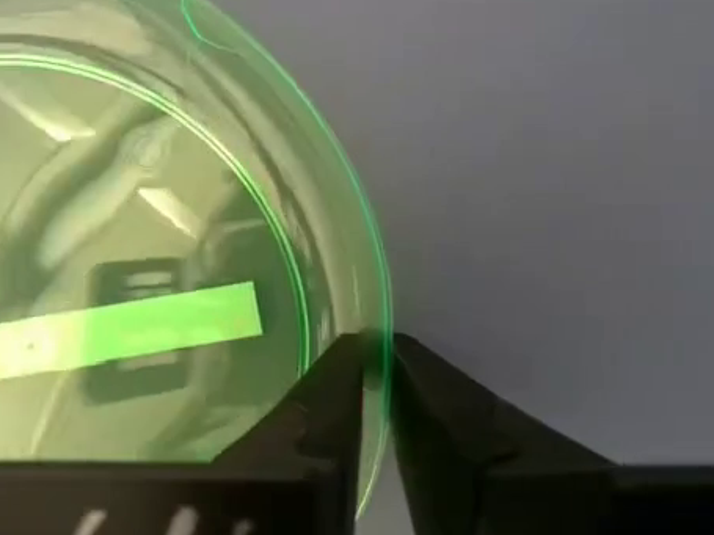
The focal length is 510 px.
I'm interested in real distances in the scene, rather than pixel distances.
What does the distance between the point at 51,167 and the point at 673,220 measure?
0.128 m

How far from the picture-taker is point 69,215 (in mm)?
113

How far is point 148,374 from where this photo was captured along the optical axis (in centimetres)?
11.7

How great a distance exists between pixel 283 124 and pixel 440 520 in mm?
79

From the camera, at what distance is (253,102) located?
0.106 meters

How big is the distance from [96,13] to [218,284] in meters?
0.064

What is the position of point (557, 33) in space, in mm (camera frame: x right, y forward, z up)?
(35, 92, 41)

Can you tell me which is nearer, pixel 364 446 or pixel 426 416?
pixel 426 416

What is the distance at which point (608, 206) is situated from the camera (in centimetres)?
9.4

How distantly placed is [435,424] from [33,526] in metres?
0.051

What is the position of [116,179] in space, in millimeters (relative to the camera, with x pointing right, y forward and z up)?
(-54, 111, 20)

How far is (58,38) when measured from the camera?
10.9cm

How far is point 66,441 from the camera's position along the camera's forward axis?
12.0 cm

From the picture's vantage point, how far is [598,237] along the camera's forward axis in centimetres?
9.5

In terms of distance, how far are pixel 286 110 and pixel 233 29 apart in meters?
0.020

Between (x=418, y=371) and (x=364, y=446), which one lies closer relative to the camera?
(x=418, y=371)

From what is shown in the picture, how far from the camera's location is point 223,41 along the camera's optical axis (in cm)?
10.5

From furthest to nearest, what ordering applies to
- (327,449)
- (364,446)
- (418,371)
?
(364,446), (418,371), (327,449)

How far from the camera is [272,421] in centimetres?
6.6

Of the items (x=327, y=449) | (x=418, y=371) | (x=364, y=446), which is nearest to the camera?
(x=327, y=449)

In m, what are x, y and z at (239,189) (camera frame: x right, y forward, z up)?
(-0.026, 0.110, 0.017)

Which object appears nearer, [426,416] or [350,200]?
[426,416]
